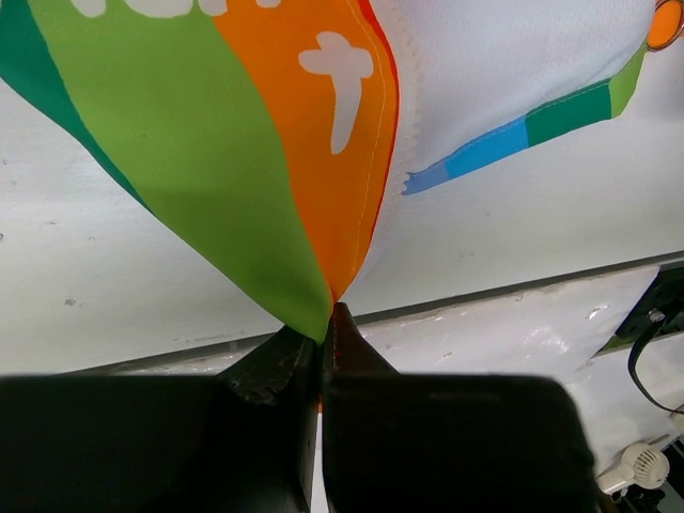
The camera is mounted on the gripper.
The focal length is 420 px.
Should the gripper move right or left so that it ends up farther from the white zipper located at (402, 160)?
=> left
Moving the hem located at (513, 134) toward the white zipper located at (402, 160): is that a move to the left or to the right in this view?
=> left
